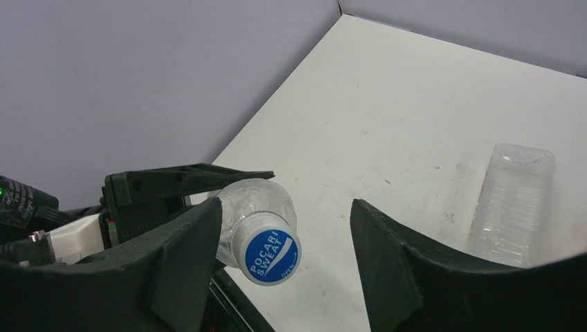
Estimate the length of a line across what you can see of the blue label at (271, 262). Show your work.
True size ≈ 2.4 cm
Edge pixels: (271, 229), (271, 281)
Apparent size = 281 - 229 = 52 px
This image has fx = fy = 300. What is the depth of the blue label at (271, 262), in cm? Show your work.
Distance from the camera = focal length * true size / apparent size = 300 * 2.4 / 52 = 13.8 cm
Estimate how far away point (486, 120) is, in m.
0.564
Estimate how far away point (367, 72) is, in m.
0.720
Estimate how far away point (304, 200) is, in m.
0.634
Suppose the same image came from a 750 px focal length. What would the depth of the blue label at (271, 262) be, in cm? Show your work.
Distance from the camera = focal length * true size / apparent size = 750 * 2.4 / 52 = 34.6 cm
